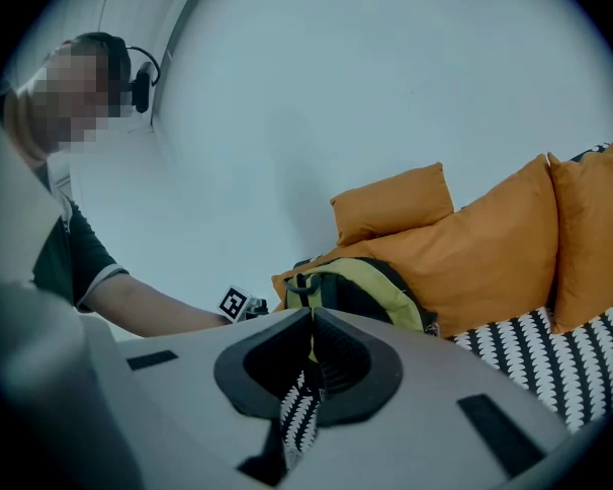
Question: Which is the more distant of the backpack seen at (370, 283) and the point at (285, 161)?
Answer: point at (285, 161)

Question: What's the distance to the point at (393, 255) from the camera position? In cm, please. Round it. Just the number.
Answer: 34

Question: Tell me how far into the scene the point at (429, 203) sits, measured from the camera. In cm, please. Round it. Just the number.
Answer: 32

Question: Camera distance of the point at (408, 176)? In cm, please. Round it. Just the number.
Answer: 36

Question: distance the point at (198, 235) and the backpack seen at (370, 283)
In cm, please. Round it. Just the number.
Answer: 146

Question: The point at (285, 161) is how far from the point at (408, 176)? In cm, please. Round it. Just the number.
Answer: 48

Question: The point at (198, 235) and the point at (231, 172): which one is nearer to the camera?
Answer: point at (231, 172)

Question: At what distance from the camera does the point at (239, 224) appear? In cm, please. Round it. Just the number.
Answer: 97

